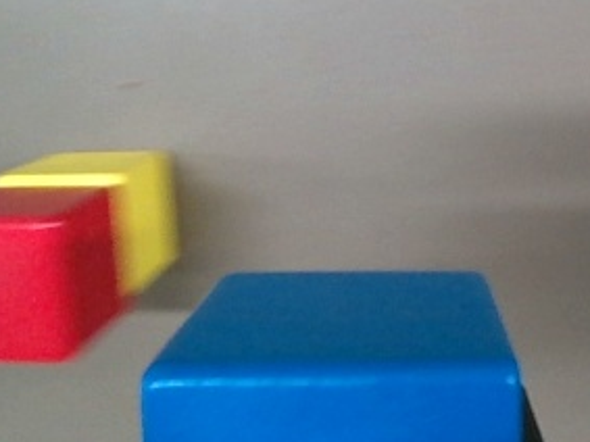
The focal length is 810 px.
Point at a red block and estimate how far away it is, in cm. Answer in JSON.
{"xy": [13, 263], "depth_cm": 24.8}
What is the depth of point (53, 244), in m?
0.247
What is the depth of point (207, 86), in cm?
34.3
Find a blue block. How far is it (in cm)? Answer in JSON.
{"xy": [317, 399], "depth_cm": 10.8}
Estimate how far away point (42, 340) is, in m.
0.253
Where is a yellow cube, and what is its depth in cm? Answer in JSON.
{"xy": [138, 176], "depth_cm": 31.8}
